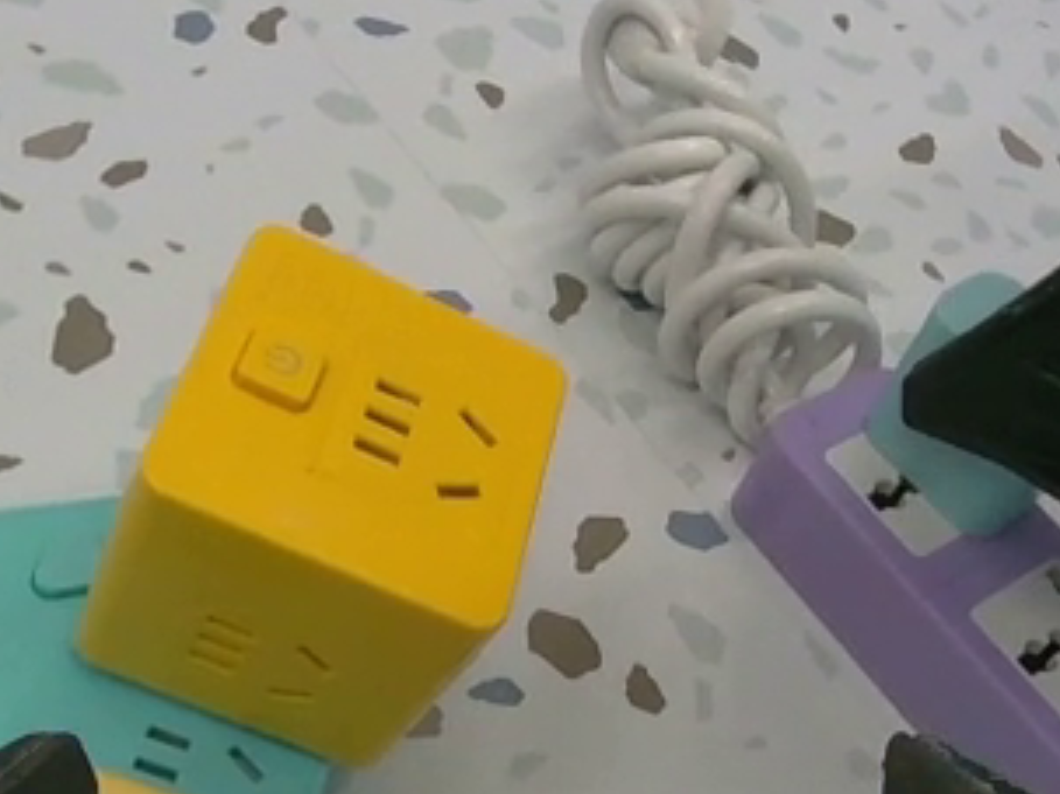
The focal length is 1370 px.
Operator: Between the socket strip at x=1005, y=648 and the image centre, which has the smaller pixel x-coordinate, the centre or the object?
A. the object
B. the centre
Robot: B. the centre
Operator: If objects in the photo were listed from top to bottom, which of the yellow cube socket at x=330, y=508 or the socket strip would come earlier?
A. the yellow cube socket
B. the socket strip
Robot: A. the yellow cube socket
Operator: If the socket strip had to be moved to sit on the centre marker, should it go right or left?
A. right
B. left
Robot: B. left
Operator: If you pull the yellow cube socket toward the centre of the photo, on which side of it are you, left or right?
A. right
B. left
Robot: A. right
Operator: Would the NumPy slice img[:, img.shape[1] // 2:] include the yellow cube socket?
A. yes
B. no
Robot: B. no
